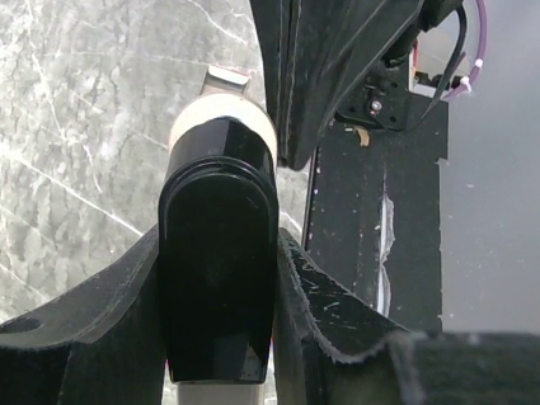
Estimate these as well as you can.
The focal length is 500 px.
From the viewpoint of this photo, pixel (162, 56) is 18.0 inches away.
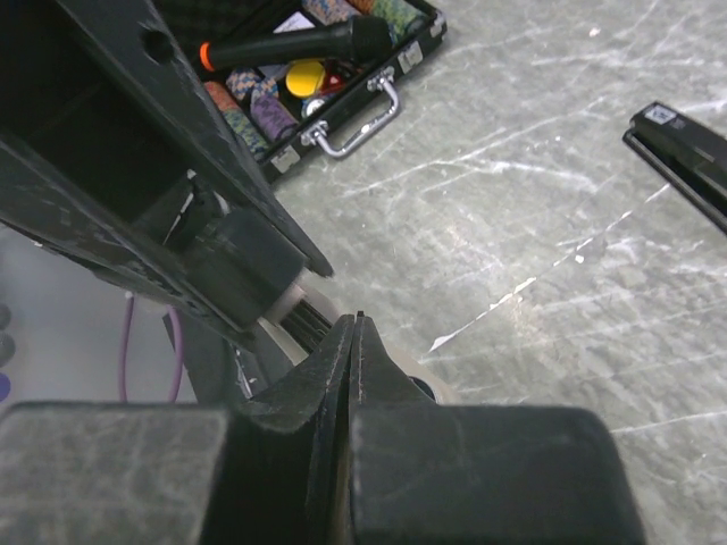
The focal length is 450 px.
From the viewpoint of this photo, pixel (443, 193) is 17.8 inches away.
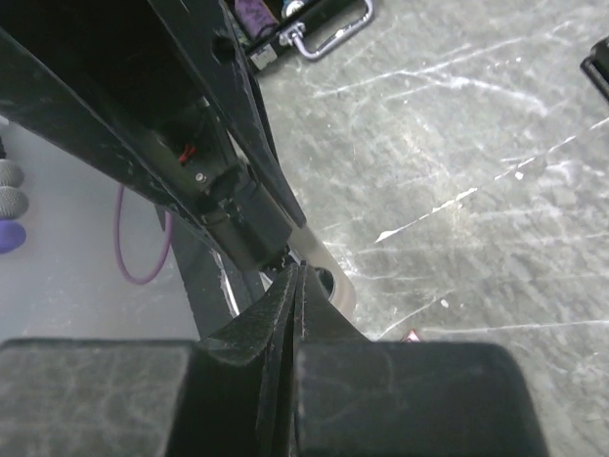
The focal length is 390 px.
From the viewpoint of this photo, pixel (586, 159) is 13.6 inches away.
